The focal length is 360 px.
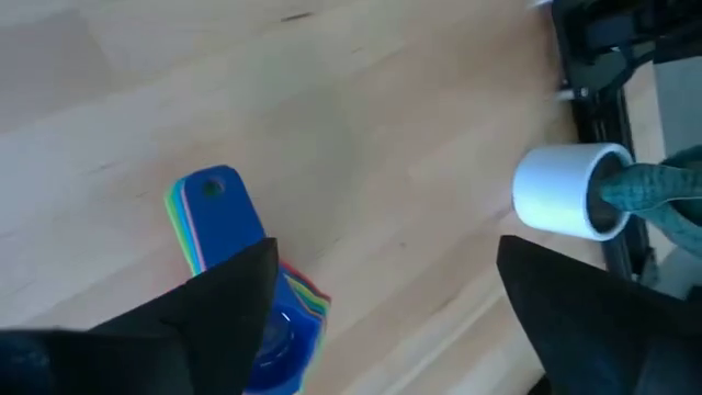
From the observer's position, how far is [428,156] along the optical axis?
0.328 metres

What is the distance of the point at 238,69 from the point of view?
237 millimetres

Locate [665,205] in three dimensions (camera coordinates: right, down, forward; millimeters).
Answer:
(246, 7, 276)

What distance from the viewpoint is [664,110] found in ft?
1.772

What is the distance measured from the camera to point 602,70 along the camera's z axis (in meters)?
0.409

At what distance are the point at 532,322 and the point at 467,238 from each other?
0.286 m

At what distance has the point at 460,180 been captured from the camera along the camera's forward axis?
0.351 m

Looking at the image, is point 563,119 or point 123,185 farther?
point 563,119

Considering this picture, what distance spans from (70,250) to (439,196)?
282 millimetres

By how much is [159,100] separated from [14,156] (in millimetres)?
76

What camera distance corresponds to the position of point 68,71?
19.1 cm

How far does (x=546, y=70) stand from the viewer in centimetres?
40.8

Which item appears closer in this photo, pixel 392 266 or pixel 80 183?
pixel 80 183

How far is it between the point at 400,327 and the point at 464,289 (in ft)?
0.278

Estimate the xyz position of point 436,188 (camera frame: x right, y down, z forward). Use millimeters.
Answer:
(80, -8, 335)

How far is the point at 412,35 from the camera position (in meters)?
0.310

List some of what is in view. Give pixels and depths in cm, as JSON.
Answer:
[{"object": "blue handle", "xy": [219, 214], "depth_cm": 18.1}]

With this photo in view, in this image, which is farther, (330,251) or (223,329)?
(330,251)
